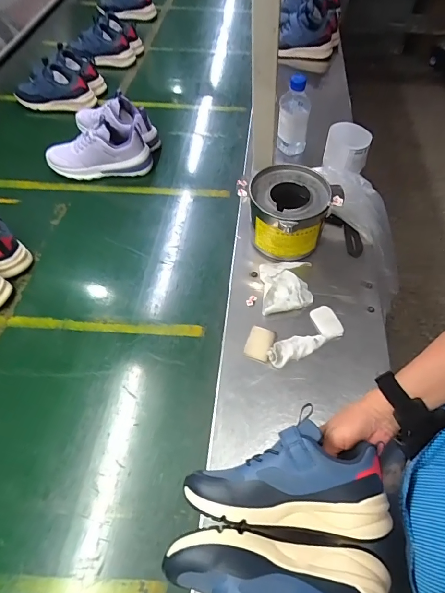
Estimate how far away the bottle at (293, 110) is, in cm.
84.1
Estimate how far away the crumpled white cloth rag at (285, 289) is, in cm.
65.3
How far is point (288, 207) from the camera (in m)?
0.627
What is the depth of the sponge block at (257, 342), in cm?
58.8
